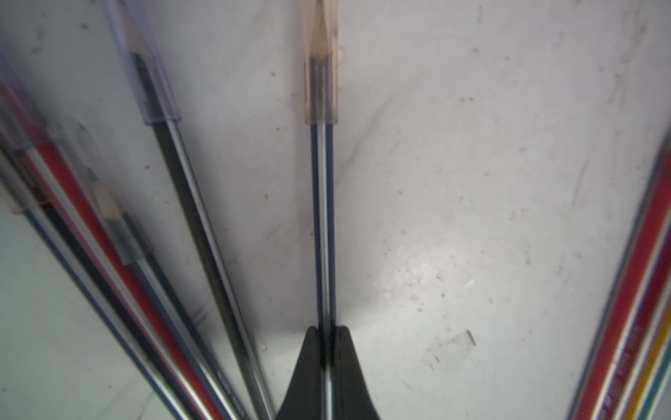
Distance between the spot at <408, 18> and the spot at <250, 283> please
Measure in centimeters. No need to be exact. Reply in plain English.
Straight line: 11 cm.

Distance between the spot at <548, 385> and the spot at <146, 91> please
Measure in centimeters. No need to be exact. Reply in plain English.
Straight line: 21 cm.

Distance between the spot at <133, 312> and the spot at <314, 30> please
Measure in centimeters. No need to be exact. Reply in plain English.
Straight line: 12 cm.

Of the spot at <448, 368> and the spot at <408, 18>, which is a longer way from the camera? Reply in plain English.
The spot at <448, 368> is deeper.

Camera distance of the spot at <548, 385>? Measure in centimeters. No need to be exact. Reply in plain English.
The camera is 11 cm from the spot at <548, 385>.

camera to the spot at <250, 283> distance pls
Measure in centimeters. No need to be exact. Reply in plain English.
Maybe 9 cm.

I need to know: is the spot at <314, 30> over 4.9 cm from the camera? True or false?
True.

